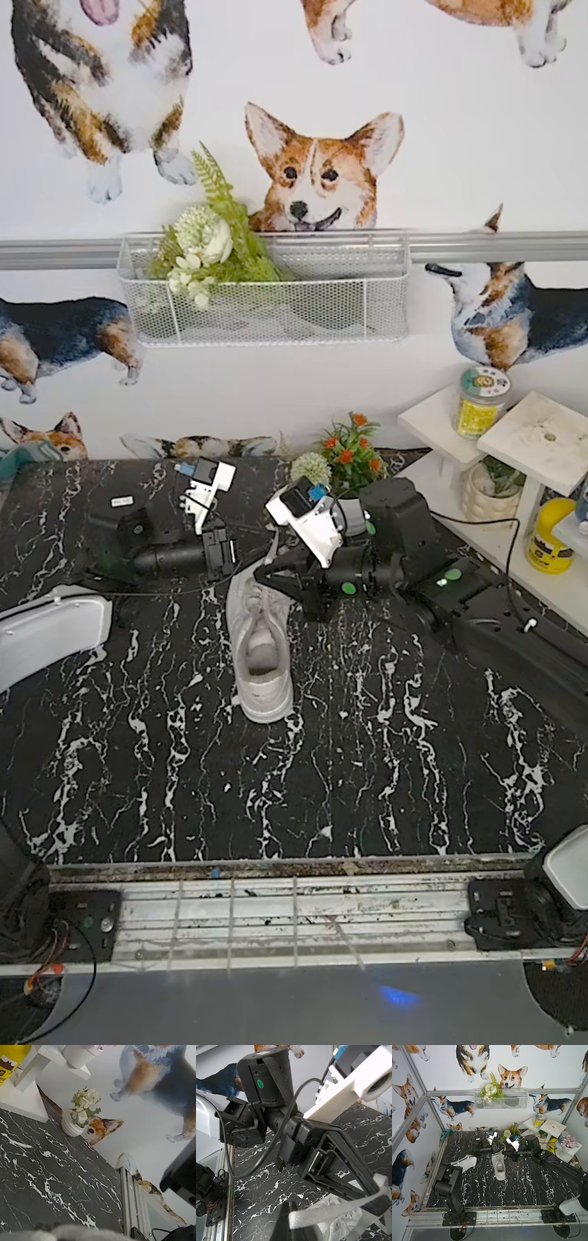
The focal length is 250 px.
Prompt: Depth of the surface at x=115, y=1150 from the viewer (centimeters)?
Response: 82.0 cm

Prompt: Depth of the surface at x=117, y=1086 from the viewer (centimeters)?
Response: 72.0 cm

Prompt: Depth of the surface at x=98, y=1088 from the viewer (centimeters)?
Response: 72.6 cm

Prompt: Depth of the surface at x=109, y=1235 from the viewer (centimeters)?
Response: 8.7 cm

